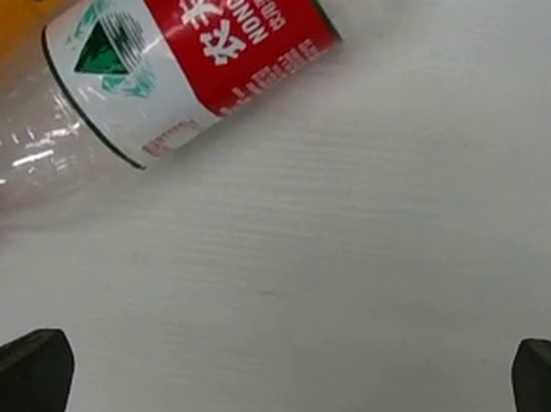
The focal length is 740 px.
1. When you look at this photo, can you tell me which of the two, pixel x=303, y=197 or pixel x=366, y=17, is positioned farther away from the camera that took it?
pixel x=303, y=197
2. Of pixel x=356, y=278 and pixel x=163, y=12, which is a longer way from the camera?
pixel x=356, y=278
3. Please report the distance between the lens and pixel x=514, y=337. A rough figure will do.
33 cm
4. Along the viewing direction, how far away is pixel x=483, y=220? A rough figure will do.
32 cm
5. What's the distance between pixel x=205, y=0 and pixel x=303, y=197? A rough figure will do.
10 cm
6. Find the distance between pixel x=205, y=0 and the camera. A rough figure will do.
26 cm
